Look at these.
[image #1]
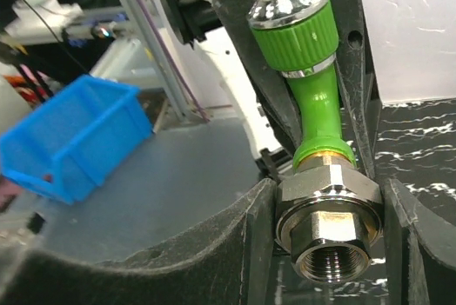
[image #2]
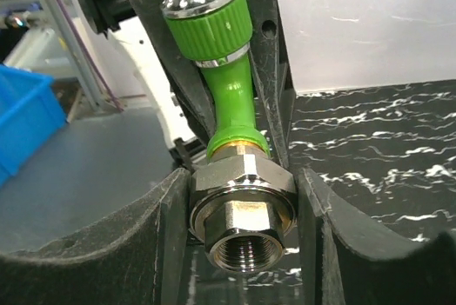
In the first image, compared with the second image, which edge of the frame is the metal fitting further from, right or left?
left

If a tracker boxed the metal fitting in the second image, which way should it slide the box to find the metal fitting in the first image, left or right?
right

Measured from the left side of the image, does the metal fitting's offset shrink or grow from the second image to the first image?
grow

